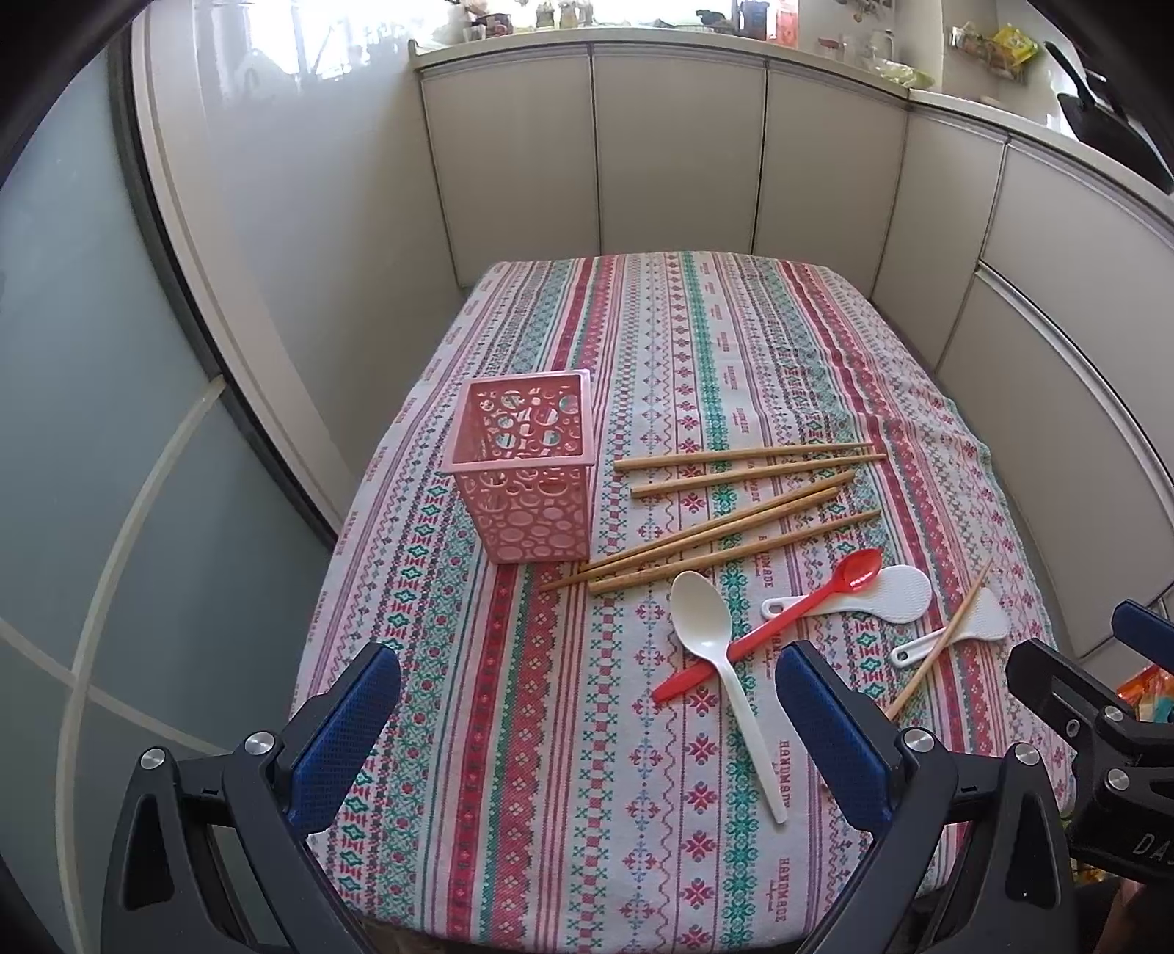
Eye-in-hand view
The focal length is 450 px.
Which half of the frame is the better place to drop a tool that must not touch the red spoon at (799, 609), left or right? left
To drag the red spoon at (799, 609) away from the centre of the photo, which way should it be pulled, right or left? right
